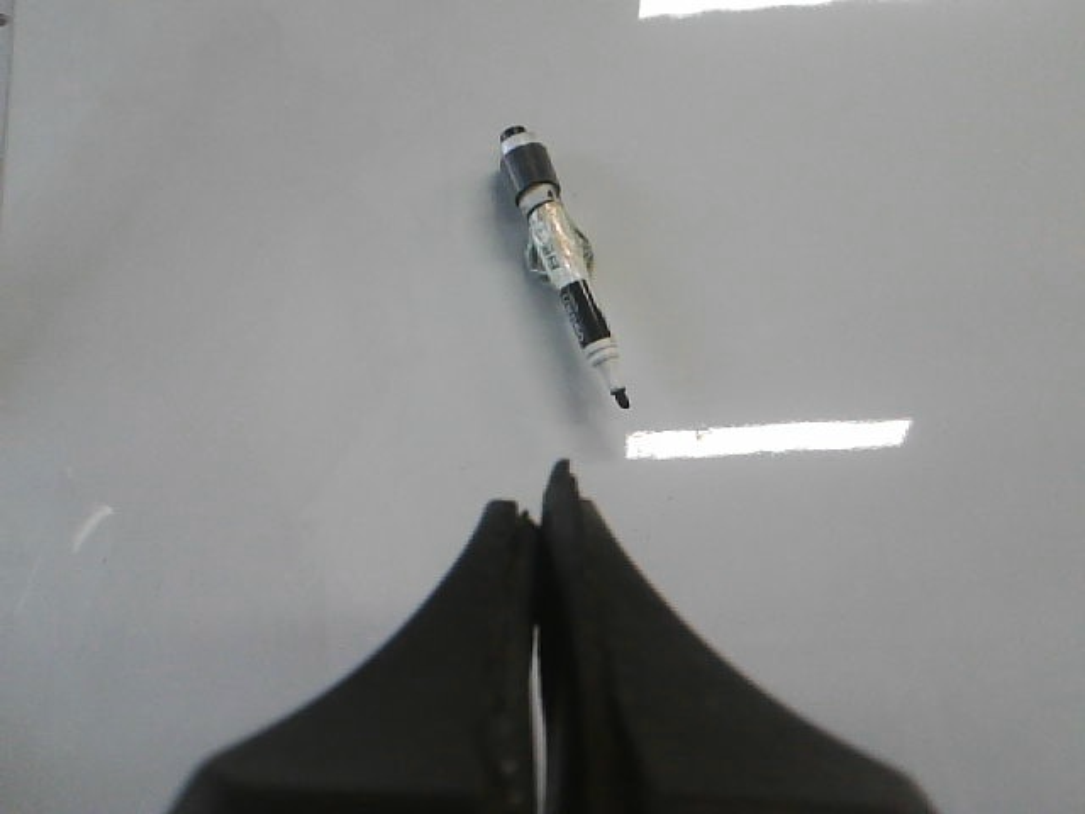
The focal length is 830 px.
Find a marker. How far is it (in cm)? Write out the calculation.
Position in the image: (560, 255)
Endpoints: (502, 133), (628, 405)
Size in the image = √((628 - 502)² + (405 - 133)²) = 300 px
Actual size ≈ 13.7 cm
Distance = focal length × actual size / size in the image = 830 × 13.7 / 300 = 37.9 cm
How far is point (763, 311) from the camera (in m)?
0.380
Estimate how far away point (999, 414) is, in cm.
36.7
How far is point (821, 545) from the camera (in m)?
0.359
